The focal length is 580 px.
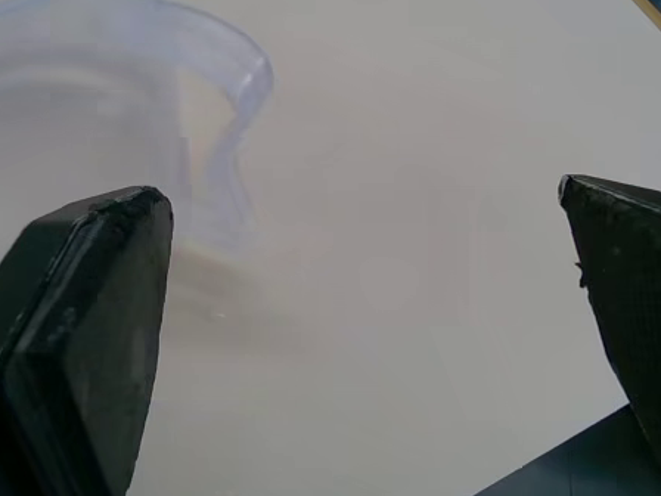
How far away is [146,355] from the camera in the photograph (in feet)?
0.27

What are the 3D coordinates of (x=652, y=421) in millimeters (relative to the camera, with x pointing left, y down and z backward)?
(-42, 23, -76)

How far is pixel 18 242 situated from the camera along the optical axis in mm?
69

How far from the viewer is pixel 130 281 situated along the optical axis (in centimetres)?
7.5

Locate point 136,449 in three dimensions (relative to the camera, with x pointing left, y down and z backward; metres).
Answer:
(0.025, 0.026, -0.077)

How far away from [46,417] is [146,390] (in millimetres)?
22

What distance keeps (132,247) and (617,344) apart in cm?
7.0

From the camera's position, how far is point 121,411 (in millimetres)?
72

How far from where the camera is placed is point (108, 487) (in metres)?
0.07

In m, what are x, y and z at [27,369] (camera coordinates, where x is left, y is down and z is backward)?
(0.030, 0.012, -0.057)

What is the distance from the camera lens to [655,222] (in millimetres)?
72

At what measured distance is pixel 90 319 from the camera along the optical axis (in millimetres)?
64

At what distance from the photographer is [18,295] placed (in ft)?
0.20

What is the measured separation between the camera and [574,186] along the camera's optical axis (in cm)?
9.8
